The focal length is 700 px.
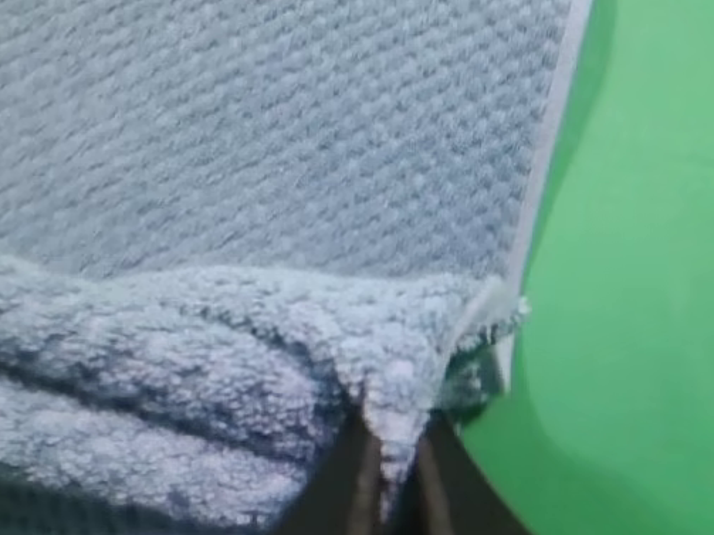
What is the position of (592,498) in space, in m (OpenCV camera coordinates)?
(0.082, 0.081, 0.242)

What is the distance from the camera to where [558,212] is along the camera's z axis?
0.826ft

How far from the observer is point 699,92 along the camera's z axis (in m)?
0.251

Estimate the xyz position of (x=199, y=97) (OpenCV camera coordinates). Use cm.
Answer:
(-5.1, -5.6, 23.2)

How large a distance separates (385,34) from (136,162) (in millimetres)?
92

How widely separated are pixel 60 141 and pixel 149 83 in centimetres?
3.4

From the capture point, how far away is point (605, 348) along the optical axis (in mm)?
246

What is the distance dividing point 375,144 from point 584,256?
0.286 ft

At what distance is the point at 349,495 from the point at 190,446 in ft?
0.182

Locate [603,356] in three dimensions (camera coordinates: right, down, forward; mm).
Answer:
(88, 32, 246)

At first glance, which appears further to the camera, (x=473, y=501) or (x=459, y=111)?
(x=459, y=111)

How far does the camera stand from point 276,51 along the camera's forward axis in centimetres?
23.5

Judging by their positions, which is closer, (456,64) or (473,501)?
(473,501)

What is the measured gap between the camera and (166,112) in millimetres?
232

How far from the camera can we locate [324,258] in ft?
0.731

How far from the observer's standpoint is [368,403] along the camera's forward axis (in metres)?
0.117

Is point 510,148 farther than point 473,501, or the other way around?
point 510,148

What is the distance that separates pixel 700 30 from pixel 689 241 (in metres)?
0.079

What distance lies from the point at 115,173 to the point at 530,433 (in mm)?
165

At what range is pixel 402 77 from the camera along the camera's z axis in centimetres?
23.2

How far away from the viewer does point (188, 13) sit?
24.1cm
